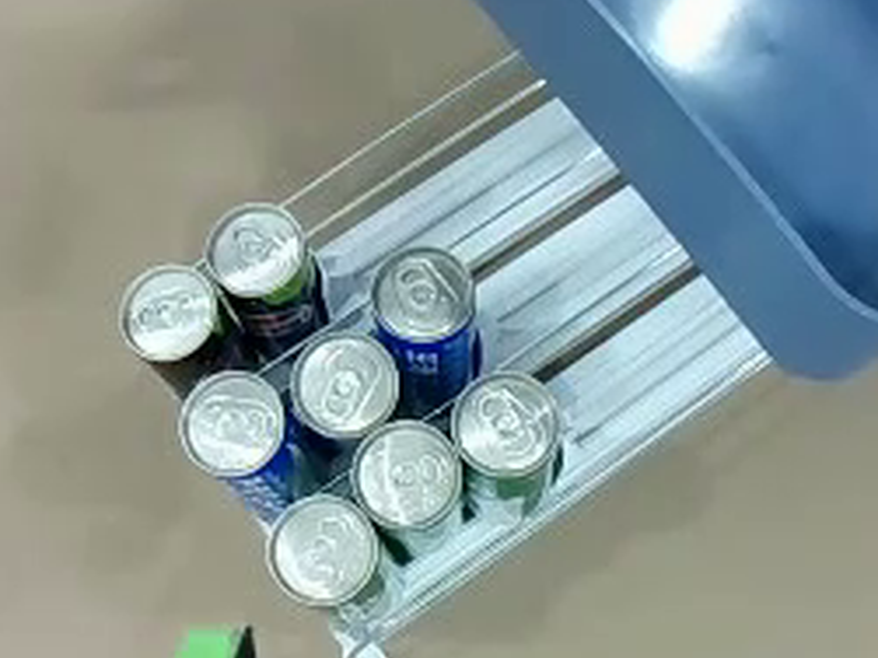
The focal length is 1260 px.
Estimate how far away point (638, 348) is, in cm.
75.2
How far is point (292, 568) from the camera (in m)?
0.57
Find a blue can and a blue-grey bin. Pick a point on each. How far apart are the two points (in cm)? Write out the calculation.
Blue can: pixel (421, 288), depth ≈ 61.5 cm
Blue-grey bin: pixel (816, 22), depth ≈ 55.5 cm
Gap in the image plane ≈ 22.0 cm
Depth gap = 61.5 - 55.5 = 6.0 cm
Total distance = √(gap in the image plane² + depth gap²) = √(22.0² + 6.0²) = 22.8 cm
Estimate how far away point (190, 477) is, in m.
0.72
